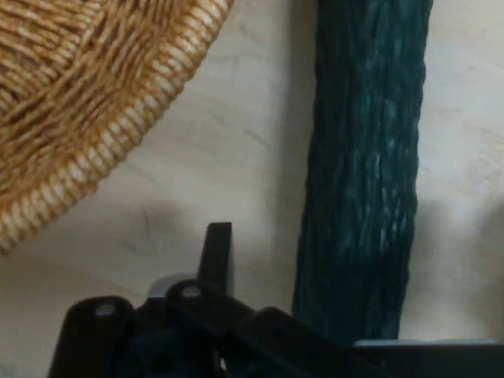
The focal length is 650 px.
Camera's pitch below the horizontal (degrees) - 87°
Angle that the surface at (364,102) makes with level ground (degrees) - 13°
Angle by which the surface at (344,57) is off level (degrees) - 39°
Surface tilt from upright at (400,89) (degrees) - 71°
